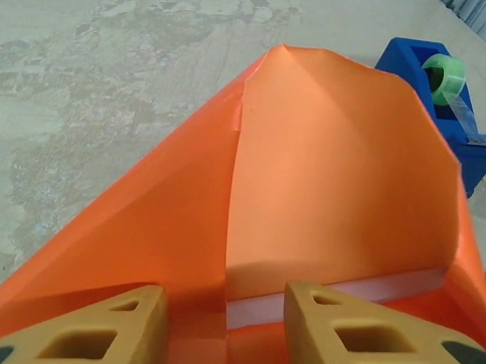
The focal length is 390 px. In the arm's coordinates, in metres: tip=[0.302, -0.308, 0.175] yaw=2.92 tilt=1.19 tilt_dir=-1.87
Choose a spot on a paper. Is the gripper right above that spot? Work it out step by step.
Paper: at (334, 170)
Where the gripper would land: (223, 300)
Offset right in the picture ≈ 0.022 m
Offset up in the picture ≈ 0.025 m
Picture right, in the arm's axes = (cos(yaw), sin(yaw)) = (cos(2.92), sin(2.92)) = (-0.976, 0.220)
Picture up, in the arm's axes = (-sin(yaw), cos(yaw)) = (-0.220, -0.976)
Move = offset right * picture right + offset up * picture up = 0.022 * (-0.976, 0.220) + 0.025 * (-0.220, -0.976) = (-0.027, -0.020) m
New position = tip + move = (0.302, -0.308) + (-0.027, -0.020) = (0.275, -0.328) m
Distance to move = sqrt((-0.027)^2 + (-0.020)^2) = 0.034 m
Lined up (within 0.02 m)? 0.034 >= 0.02, so no
